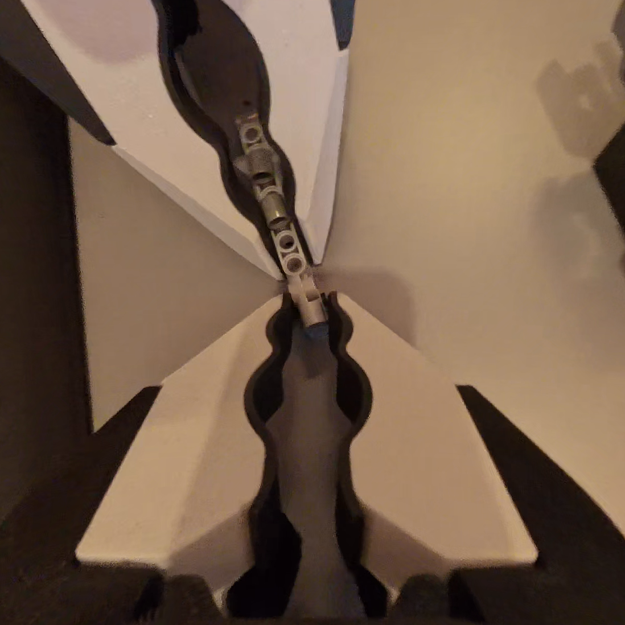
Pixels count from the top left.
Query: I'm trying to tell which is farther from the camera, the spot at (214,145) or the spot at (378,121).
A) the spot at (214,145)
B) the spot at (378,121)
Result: B)
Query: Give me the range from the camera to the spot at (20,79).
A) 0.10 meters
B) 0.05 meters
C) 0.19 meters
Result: C)
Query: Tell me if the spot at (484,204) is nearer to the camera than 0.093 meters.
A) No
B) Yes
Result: A)
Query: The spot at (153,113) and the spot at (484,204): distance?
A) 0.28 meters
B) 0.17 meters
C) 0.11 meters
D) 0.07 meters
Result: C)
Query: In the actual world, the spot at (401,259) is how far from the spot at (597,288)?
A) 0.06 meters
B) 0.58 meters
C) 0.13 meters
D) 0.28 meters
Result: A)
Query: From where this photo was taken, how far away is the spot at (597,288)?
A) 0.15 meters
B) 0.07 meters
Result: A)
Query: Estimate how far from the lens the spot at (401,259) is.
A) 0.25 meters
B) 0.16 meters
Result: B)
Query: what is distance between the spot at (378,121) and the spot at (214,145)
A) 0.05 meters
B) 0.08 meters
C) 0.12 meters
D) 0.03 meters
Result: B)
